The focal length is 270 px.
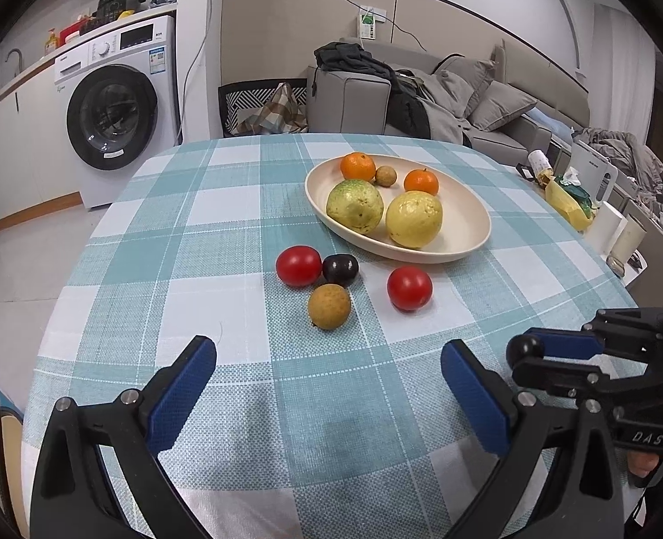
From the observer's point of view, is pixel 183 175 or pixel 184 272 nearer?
pixel 184 272

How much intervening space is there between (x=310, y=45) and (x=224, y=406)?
67.04 inches

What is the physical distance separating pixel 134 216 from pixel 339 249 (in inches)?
9.10

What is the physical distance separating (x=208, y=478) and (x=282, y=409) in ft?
0.193

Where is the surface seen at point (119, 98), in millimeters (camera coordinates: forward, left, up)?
(792, 986, 786)

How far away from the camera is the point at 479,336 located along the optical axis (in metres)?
0.177

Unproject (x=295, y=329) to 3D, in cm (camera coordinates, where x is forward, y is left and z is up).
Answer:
(17.2, 2.3, -3.9)

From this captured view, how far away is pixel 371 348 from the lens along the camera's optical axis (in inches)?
6.57

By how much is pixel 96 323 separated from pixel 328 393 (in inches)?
7.01

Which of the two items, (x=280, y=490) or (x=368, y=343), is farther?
(x=368, y=343)

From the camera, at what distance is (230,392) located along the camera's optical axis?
13.6 centimetres

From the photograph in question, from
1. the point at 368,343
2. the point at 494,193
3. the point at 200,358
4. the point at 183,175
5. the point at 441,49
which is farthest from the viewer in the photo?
the point at 441,49

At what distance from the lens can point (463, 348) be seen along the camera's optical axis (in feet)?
0.324

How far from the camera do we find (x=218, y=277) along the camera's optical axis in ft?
0.643

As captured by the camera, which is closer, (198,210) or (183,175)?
(198,210)

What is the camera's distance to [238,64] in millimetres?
1167

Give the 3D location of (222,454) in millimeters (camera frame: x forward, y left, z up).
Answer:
(110, 55, -96)

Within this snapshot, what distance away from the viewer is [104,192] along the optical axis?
3.072 feet

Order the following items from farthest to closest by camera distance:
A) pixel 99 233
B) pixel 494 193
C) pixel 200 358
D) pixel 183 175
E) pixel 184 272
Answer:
pixel 494 193, pixel 183 175, pixel 99 233, pixel 184 272, pixel 200 358

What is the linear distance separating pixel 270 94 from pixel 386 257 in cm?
151.1

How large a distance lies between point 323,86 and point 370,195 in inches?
42.94

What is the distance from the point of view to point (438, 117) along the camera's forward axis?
94.6 cm

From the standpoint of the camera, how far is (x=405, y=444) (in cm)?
12.3
